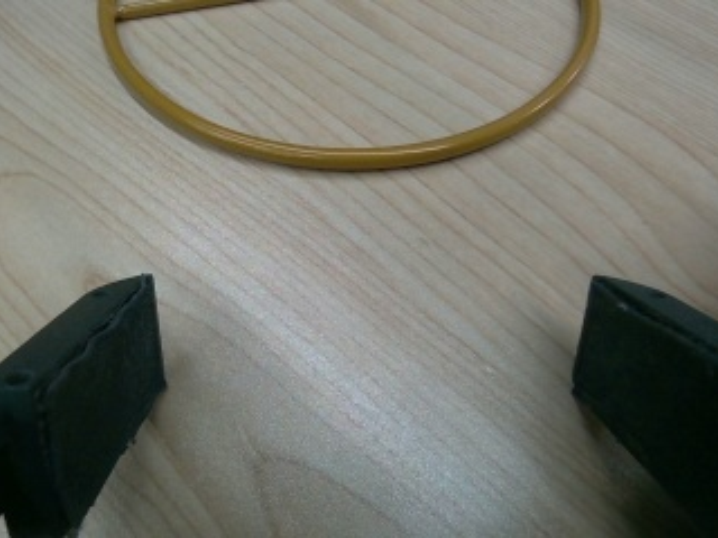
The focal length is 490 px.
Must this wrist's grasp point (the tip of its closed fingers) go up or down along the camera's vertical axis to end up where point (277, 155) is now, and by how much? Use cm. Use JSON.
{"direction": "up", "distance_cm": 3.5}

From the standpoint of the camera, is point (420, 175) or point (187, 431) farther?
point (420, 175)

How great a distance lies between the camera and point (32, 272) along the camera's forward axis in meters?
0.11

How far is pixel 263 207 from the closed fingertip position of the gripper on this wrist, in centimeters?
3.4

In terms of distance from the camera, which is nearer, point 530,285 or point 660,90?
point 530,285

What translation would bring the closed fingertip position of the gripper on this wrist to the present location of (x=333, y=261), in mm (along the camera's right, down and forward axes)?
(-7, -8, 1)

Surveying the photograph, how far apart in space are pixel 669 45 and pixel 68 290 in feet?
0.60

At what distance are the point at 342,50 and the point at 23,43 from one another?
0.10 m

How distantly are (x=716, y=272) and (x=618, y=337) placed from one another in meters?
0.06

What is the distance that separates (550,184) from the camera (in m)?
0.13

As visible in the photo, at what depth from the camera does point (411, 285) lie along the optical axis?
11.1 centimetres

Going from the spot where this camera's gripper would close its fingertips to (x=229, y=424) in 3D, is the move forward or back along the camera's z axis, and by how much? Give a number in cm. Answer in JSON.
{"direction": "back", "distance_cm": 1.8}

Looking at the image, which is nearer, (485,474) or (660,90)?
(485,474)

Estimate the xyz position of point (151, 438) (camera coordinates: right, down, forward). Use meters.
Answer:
(-0.041, 0.033, 0.093)

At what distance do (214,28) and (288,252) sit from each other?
0.281ft

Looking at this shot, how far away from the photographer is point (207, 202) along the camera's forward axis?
0.12 meters

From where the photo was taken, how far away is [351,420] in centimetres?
9.7

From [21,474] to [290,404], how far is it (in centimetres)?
5.0

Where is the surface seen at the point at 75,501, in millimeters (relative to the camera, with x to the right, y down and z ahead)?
(-36, 30, 60)

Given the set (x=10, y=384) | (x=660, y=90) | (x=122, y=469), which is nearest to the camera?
(x=10, y=384)

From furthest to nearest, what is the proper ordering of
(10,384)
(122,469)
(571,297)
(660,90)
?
1. (660,90)
2. (571,297)
3. (122,469)
4. (10,384)

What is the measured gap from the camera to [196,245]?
113mm

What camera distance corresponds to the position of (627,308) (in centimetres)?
7.7

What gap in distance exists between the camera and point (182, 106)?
0.441 feet

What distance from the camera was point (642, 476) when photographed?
0.10 m

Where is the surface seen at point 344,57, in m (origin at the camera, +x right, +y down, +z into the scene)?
(-0.005, -0.064, 0.146)

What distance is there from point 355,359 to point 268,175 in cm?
5.3
